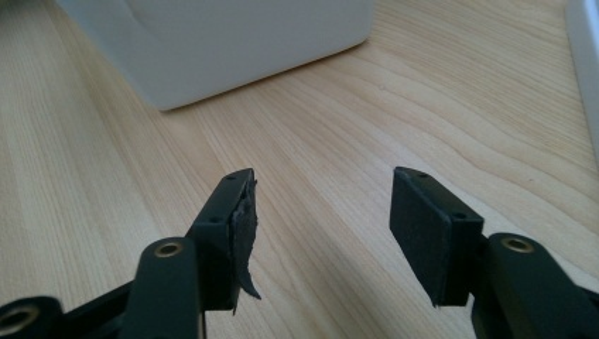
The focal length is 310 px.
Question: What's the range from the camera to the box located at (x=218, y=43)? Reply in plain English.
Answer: From where the picture was taken, the box located at (x=218, y=43) is about 16.6cm away.

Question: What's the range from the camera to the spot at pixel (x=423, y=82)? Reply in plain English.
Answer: From the lens, the spot at pixel (x=423, y=82) is about 18.4cm away.

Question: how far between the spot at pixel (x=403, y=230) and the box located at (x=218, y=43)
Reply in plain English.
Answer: Going straight from the spot at pixel (x=403, y=230) to the box located at (x=218, y=43) covers 13.6cm.

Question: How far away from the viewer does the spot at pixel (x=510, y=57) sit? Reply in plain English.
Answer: The spot at pixel (x=510, y=57) is at a depth of 18.5cm.

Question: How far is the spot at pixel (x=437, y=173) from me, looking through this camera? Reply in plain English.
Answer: The distance from the camera to the spot at pixel (x=437, y=173) is 15.1cm.

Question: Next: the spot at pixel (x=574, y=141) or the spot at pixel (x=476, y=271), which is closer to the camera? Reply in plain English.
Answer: Comparing the spot at pixel (x=574, y=141) with the spot at pixel (x=476, y=271), the nearer to the camera is the spot at pixel (x=476, y=271).

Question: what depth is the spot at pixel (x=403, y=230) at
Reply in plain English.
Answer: Along the camera's viewing axis, the spot at pixel (x=403, y=230) is 9.2cm out.

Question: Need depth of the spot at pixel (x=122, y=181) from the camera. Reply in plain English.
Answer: Relative to the camera, the spot at pixel (x=122, y=181) sits at a depth of 17.8cm.

